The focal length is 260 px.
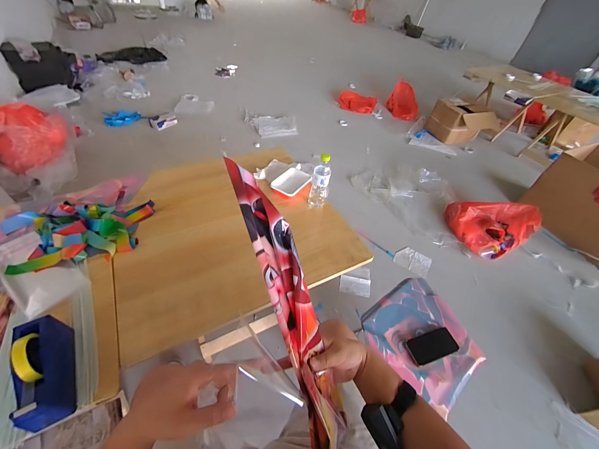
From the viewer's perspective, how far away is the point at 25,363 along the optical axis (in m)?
0.554

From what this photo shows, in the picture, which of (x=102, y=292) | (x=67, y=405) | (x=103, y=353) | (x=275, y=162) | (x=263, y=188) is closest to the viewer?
(x=67, y=405)

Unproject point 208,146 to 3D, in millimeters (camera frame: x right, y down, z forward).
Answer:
(-885, -758, 2528)

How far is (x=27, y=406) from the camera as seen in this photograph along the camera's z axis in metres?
0.517

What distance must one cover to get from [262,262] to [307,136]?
7.405 ft

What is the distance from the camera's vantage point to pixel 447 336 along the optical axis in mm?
864

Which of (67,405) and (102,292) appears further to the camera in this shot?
(102,292)

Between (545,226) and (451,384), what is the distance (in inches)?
66.20

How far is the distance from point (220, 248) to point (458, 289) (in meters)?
1.486

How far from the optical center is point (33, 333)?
0.596 metres

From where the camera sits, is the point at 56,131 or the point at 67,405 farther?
the point at 56,131

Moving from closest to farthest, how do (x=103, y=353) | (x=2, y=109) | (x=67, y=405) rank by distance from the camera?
(x=67, y=405), (x=103, y=353), (x=2, y=109)

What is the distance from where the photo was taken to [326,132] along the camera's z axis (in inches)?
101.02

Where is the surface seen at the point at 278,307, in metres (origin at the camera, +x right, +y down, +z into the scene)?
(-0.031, 0.126, 0.395)

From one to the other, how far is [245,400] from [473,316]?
1347 millimetres

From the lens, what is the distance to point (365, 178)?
2117 millimetres

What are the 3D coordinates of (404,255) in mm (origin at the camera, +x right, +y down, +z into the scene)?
(655, 195, 1633)

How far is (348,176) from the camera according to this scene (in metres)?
2.149

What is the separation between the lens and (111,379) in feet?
2.124

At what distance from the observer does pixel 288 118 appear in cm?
275.6

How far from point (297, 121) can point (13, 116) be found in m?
2.233

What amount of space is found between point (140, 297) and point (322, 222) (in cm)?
68.8

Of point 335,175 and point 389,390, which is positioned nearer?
point 389,390
